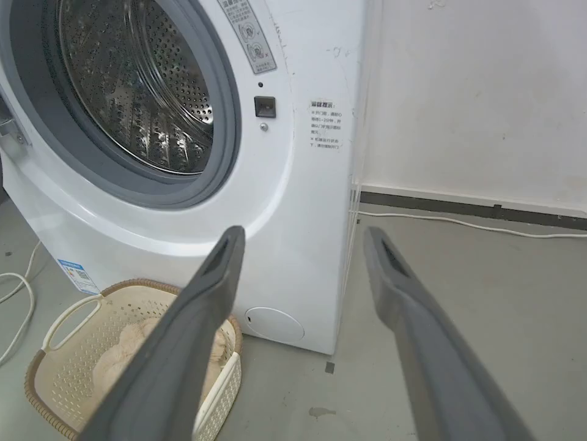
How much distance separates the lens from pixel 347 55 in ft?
0.812

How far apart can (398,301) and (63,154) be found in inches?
21.40

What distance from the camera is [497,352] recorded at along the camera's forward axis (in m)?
0.579

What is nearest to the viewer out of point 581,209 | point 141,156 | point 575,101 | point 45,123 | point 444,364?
point 444,364

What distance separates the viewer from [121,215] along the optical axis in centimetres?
50.3

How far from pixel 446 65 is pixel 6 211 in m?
1.450

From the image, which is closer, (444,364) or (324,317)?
(444,364)

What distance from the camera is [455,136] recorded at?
0.771 metres

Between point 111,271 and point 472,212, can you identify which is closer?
point 111,271

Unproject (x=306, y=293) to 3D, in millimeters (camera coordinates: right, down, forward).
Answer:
(18, 111, 460)

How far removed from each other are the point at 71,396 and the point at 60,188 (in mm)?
347

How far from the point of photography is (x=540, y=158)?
740 mm

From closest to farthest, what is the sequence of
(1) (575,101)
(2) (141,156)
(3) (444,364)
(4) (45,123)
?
(3) (444,364) → (4) (45,123) → (2) (141,156) → (1) (575,101)

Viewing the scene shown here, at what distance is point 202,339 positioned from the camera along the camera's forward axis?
72 millimetres

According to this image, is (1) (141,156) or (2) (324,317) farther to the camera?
(1) (141,156)

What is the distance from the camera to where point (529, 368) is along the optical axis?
21.67 inches

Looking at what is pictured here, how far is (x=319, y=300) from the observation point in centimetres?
46.3

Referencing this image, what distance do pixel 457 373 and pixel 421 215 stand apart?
2.971 feet

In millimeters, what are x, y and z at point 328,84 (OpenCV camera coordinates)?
(30, -122, 266)

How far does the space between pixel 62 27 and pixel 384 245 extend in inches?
21.91

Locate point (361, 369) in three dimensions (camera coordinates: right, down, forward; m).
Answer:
(0.129, 0.285, 0.573)

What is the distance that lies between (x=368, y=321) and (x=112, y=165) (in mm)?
578

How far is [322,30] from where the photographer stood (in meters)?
0.241
